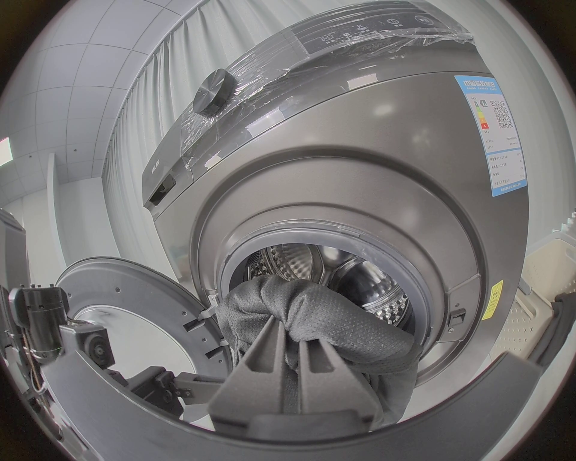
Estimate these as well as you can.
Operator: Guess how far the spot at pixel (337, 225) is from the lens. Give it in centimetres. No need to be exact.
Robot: roughly 14 centimetres
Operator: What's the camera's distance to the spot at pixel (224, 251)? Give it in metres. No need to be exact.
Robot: roughly 0.22 metres
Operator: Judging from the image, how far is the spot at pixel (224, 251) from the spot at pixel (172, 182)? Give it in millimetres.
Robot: roughly 138 millimetres
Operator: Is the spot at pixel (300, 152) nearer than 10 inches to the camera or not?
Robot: yes
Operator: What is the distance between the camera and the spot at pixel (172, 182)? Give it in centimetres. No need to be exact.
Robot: roughly 20 centimetres
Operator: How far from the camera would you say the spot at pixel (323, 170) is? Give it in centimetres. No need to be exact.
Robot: roughly 13 centimetres
